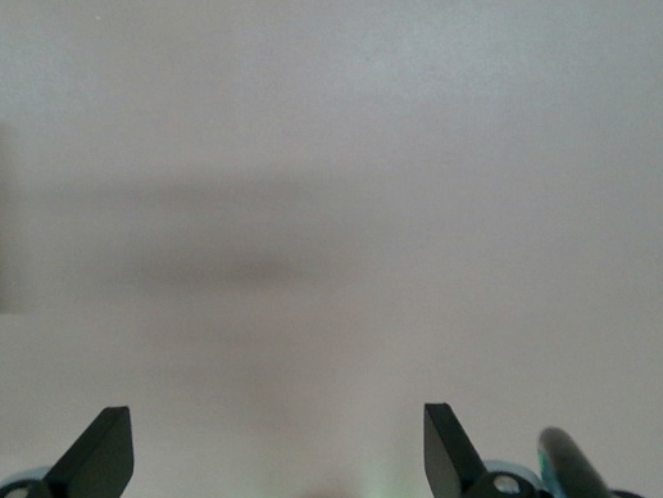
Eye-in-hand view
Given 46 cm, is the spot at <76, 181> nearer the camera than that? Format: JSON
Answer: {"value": false}
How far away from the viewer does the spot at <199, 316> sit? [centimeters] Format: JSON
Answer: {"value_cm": 63.8}
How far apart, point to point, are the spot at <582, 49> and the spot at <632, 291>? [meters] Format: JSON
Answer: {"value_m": 0.294}
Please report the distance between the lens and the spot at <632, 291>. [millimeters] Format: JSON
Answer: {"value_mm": 615}
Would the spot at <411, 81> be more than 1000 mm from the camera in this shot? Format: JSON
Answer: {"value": false}
